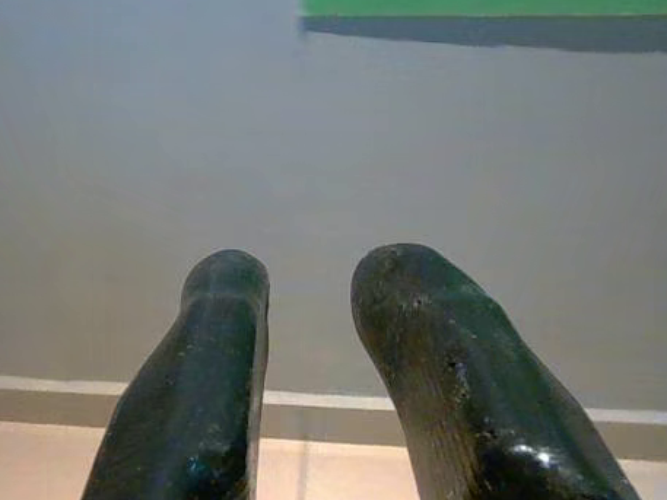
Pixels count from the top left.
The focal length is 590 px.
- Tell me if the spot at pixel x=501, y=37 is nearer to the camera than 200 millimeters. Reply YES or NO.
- NO.
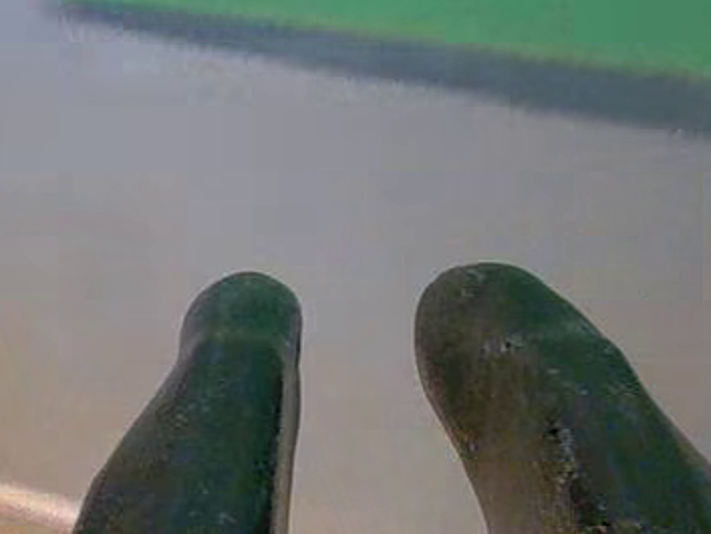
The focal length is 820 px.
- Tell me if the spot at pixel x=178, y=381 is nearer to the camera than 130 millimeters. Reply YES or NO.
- YES.
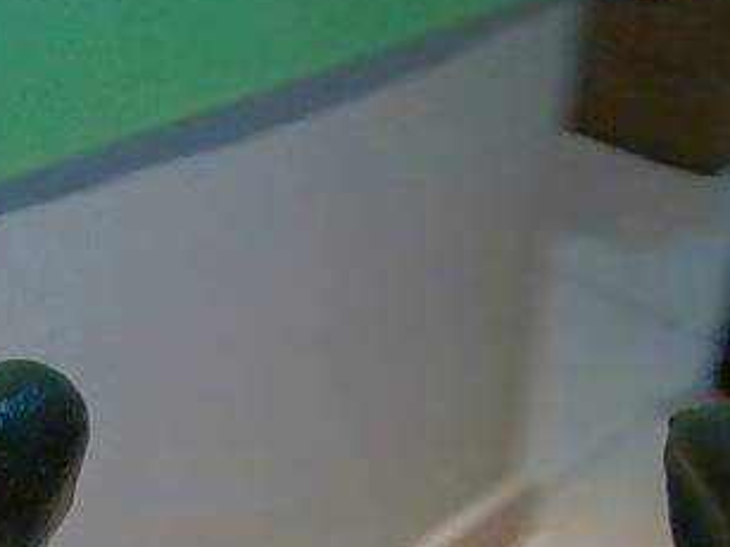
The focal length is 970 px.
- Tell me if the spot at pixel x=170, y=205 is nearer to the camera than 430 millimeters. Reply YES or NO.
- NO.
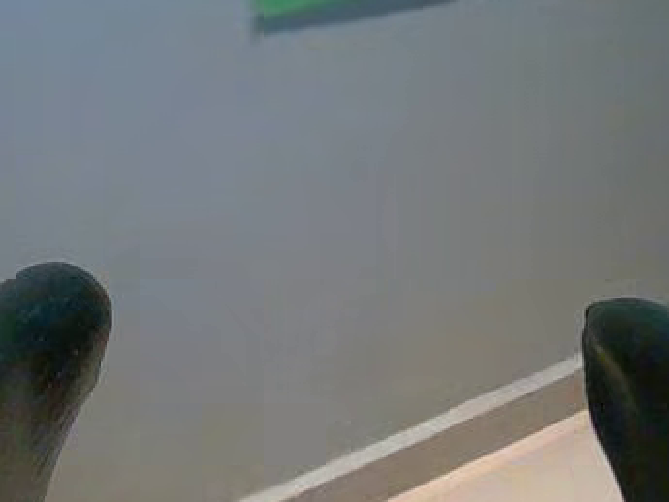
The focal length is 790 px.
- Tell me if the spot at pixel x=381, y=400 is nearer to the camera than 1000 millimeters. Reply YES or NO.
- YES.
